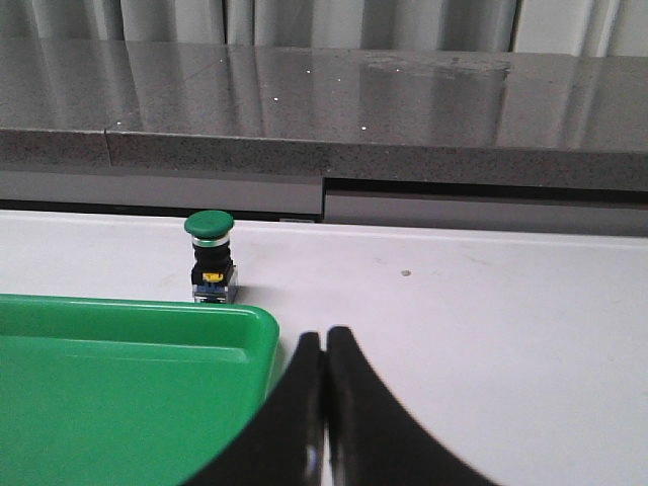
is the spot at (x=316, y=134) behind the spot at (x=520, y=326) depth-wise
Return a boolean.
true
The spot at (x=638, y=286) — depth, in centimeters? Digits only.
46.1
What distance separates the spot at (x=465, y=156) from the camera, in centimeters? Digits only.
49.7
how about the spot at (x=469, y=292), is it farther than 20 centimeters from the camera
Return a boolean.
true
Looking at this photo, what's the depth of the spot at (x=438, y=464), in centimeters? Digits only.
6.4
How far back from the lens is the spot at (x=31, y=322), in centimeters? Digits only.
37.9
Distance between the spot at (x=438, y=464) and the spot at (x=31, y=322) please
(in centimeters) Digits only.
39.3
What is the true 3D distance from the spot at (x=638, y=286) to the spot at (x=316, y=134), in centimeters? Digits only.
33.9
